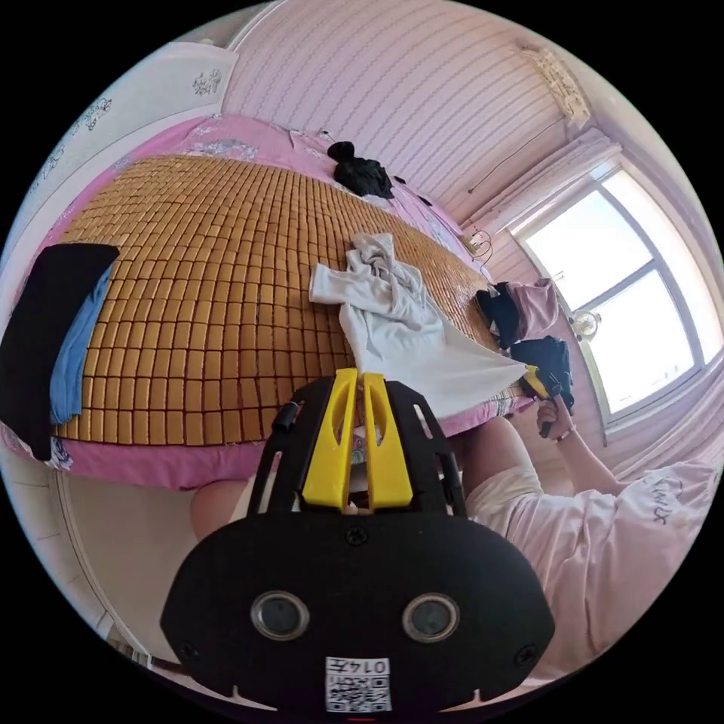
In camera coordinates, the point at 273,329 has a depth of 35.4 cm.
In camera coordinates, the point at 463,219 has a depth of 222.1 cm.
In camera coordinates, the point at 330,274 has a depth of 44.7 cm.
In camera coordinates, the point at 219,262 has a depth of 33.5 cm.
